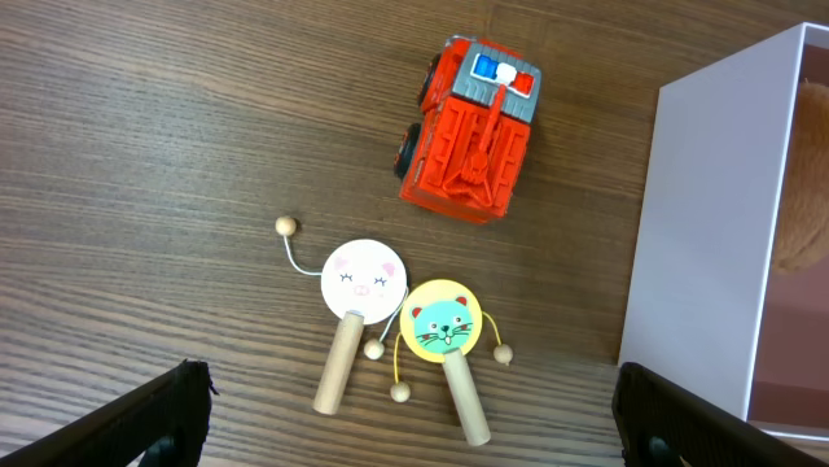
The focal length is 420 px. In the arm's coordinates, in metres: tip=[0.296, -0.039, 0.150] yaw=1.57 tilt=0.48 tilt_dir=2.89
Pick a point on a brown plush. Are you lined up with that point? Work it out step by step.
Brown plush: at (801, 240)
Where the gripper would land: (378, 294)
Gap right in the image ≈ 0.299 m
Gap up in the image ≈ 0.034 m
Image right, in the arm's axes = (cos(yaw), sin(yaw)) = (cos(1.57), sin(1.57)) = (0.001, 1.000)
Image up, in the arm's axes = (-sin(yaw), cos(yaw)) = (-1.000, 0.001)
Move = gap right * image right + gap up * image up = 0.299 * (0.001, 1.000) + 0.034 * (-1.000, 0.001) = (-0.034, 0.299) m
Target = tip + move = (0.296, -0.039) + (-0.034, 0.299) = (0.262, 0.260) m
Length of the move = sqrt((-0.034)^2 + 0.299^2) = 0.301 m
Lined up (within 0.02 m)? 0.301 >= 0.02, so no
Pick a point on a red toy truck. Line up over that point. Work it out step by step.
Red toy truck: at (459, 160)
Where the gripper would land: (378, 294)
Gap right in the image ≈ 0.034 m
Gap up in the image ≈ 0.069 m
Image right, in the arm's axes = (cos(yaw), sin(yaw)) = (cos(1.57), sin(1.57)) = (0.001, 1.000)
Image up, in the arm's axes = (-sin(yaw), cos(yaw)) = (-1.000, 0.001)
Move = gap right * image right + gap up * image up = 0.034 * (0.001, 1.000) + 0.069 * (-1.000, 0.001) = (-0.069, 0.034) m
Target = tip + move = (0.296, -0.039) + (-0.069, 0.034) = (0.227, -0.005) m
Length of the move = sqrt((-0.069)^2 + 0.034^2) = 0.077 m
Lined up before moving (within 0.02 m)? 0.077 >= 0.02, so no
